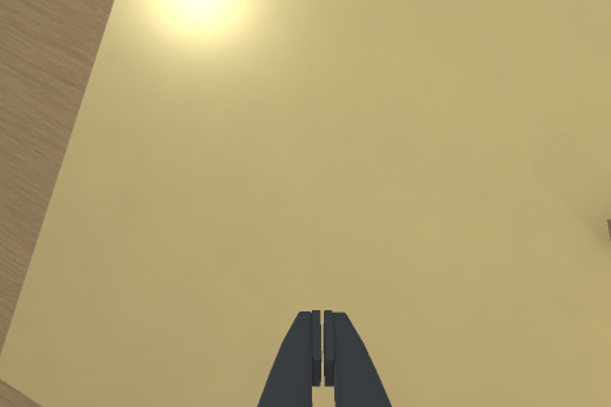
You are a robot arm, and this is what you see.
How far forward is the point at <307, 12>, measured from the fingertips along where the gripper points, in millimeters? 272
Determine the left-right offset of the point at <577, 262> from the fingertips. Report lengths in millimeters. 191 to the right
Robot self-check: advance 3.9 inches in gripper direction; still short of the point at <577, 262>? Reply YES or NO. YES
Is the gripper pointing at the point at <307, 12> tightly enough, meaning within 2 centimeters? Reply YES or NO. NO
